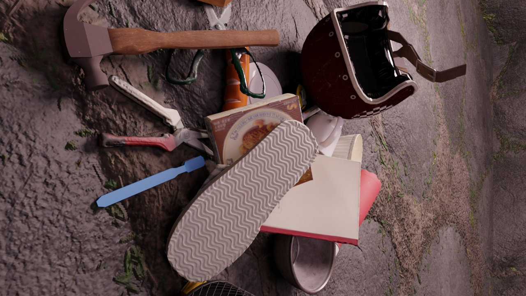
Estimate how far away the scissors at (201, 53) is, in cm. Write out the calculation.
Edge pixels: (165, 73), (261, 73)
Physical size across the view ≈ 14.7 cm
Size in the image = 261 − 165 = 96 px
Focal length ≈ 380 px
Distance from the camera = focal length × physical size ÷ size in the image = 380 × 14.7 ÷ 96 = 58.2 cm
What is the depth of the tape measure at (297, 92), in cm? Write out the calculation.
Edge pixels: (284, 86), (305, 108)
Physical size across the view ≈ 6.0 cm
Size in the image = √((305 − 284)² + (108 − 86)²) = 30 px
Distance from the camera = focal length × physical size ÷ size in the image = 380 × 6.0 ÷ 30 = 76.0 cm
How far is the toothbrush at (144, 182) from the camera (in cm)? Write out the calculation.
Edge pixels: (96, 204), (203, 159)
Physical size across the view ≈ 15.6 cm
Size in the image = √((203 − 96)² + (204 − 159)²) = 116 px
Distance from the camera = focal length × physical size ÷ size in the image = 380 × 15.6 ÷ 116 = 51.1 cm
